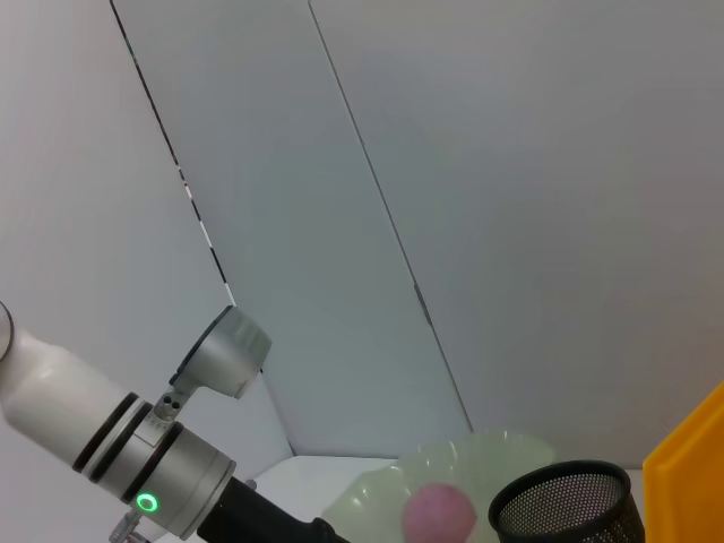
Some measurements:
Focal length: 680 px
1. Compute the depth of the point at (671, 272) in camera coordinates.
20.9 inches
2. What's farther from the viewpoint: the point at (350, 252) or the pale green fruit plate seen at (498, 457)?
the point at (350, 252)
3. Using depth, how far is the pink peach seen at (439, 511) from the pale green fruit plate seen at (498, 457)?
4.1 inches
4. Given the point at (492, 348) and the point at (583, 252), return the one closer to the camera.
the point at (583, 252)
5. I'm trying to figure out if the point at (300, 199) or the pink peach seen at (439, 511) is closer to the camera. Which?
the pink peach seen at (439, 511)
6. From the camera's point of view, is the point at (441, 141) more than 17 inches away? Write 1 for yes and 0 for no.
1
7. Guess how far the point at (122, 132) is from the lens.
38.2 inches
